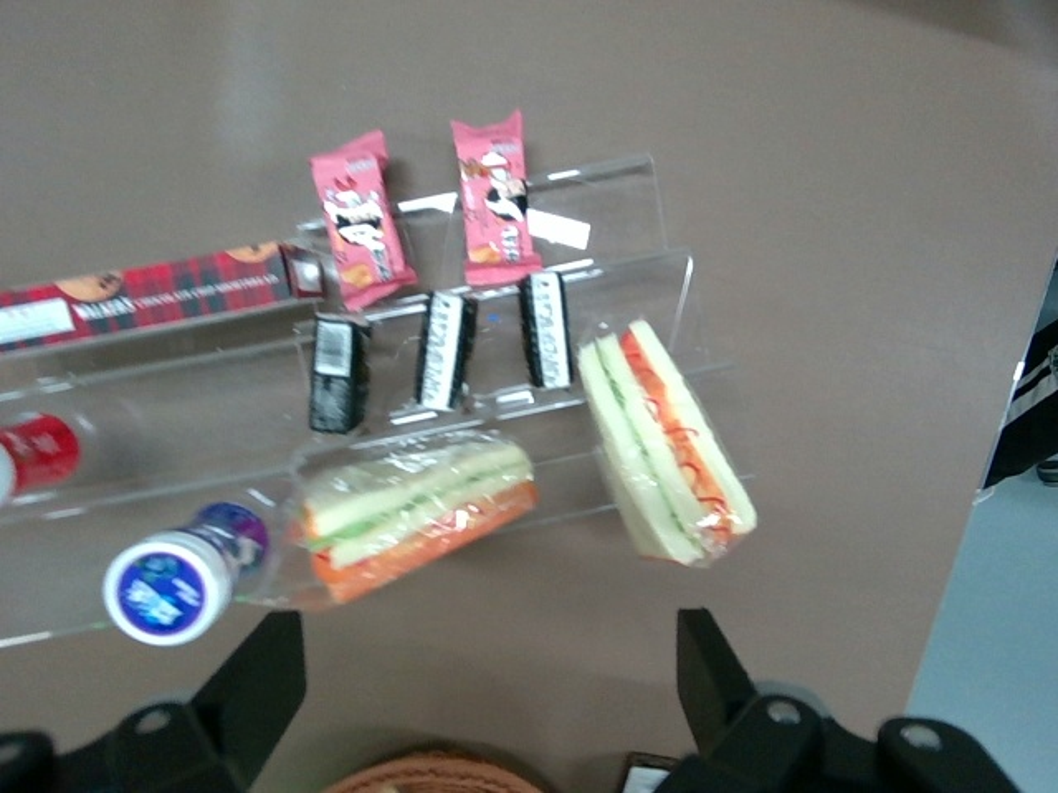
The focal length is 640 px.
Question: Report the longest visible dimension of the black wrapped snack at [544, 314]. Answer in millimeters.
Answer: It's about 71 millimeters long.

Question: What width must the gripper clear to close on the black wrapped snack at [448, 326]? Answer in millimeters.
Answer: I'd estimate 31 millimeters.

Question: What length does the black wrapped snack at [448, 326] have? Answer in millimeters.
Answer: close to 73 millimeters

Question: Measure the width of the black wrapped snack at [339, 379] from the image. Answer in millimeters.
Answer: The black wrapped snack at [339, 379]: about 34 millimeters.

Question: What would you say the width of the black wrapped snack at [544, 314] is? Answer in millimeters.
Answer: Just about 29 millimeters.

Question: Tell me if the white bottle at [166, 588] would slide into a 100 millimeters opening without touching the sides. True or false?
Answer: true

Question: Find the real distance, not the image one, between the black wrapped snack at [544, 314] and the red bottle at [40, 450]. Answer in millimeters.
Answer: 339 millimeters

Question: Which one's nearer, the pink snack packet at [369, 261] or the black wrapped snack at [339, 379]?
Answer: The black wrapped snack is closest.

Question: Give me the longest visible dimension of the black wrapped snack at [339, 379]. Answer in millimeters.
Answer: I'd put the black wrapped snack at [339, 379] at 73 millimeters.

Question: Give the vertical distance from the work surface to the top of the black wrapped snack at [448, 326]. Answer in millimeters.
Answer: It reaches 145 millimeters.

